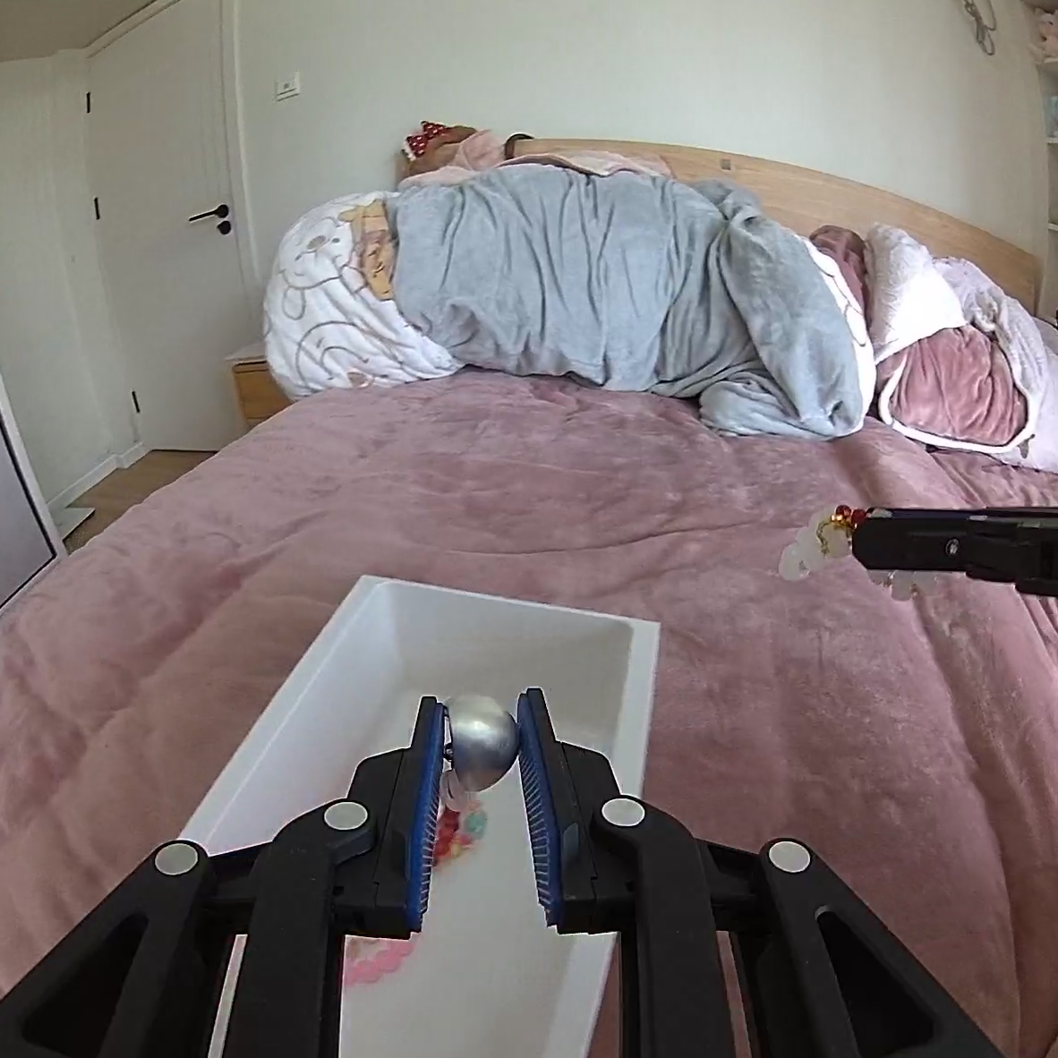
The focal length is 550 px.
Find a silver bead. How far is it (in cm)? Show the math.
Position in the image: (482, 729)
Edge pixels: (481, 696), (486, 788)
Span in the image = √((486 - 481)² + (788 - 696)²) = 92 px
Physical span ≈ 2.1 cm
Depth = focal length · physical span / span in the image = 550 · 2.1 / 92 = 12.6 cm
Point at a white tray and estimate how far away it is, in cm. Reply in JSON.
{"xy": [482, 1023], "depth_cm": 20.9}
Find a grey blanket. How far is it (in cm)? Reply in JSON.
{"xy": [627, 280], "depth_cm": 80.8}
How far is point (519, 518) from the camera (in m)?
0.594
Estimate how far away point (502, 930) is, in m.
0.253
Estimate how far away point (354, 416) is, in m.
0.804
